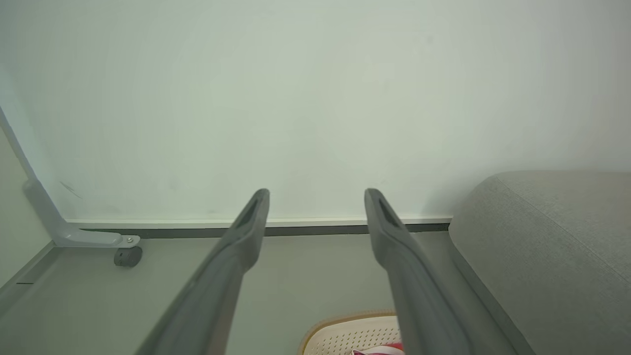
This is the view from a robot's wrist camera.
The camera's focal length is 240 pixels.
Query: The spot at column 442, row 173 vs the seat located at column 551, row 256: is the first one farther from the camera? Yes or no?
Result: yes
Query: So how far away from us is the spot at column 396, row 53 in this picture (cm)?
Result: 51.7 cm
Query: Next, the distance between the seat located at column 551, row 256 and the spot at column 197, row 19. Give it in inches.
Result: 31.6 in
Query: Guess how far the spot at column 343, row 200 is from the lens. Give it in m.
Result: 0.715 m
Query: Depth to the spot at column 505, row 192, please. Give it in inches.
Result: 21.1 in
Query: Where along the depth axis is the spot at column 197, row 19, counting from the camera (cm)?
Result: 43.8 cm
